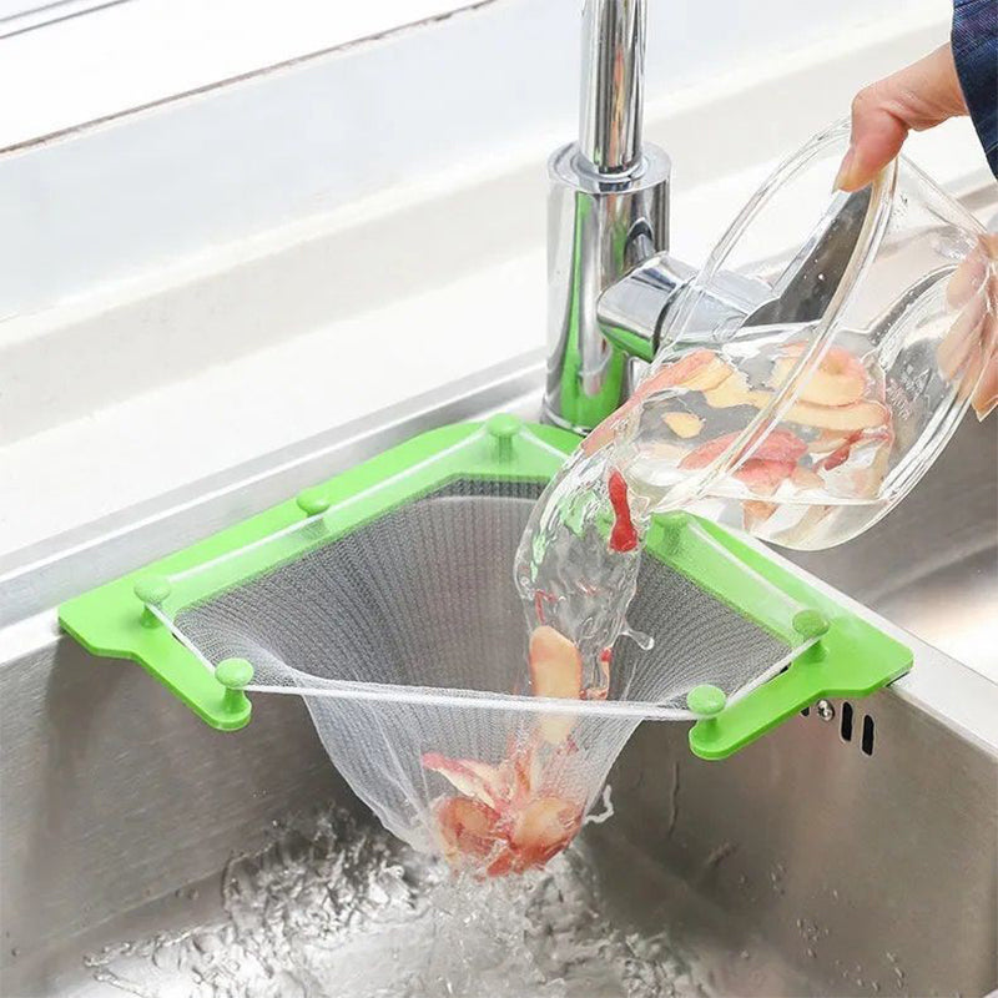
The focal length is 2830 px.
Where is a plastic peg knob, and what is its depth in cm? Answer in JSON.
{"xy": [235, 684], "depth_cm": 82.4}
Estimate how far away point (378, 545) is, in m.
0.910
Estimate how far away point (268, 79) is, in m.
0.969
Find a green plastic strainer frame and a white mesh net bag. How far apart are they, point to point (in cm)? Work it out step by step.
Green plastic strainer frame: pixel (483, 459), depth ≈ 92.9 cm
White mesh net bag: pixel (463, 653), depth ≈ 92.2 cm
Offset across the image ≈ 6.3 cm
Depth offset = 92.9 - 92.2 = 0.7 cm
Distance = √(offset across the image² + depth offset²) = √(6.3² + 0.7²) = 6.3 cm
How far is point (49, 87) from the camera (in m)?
0.952
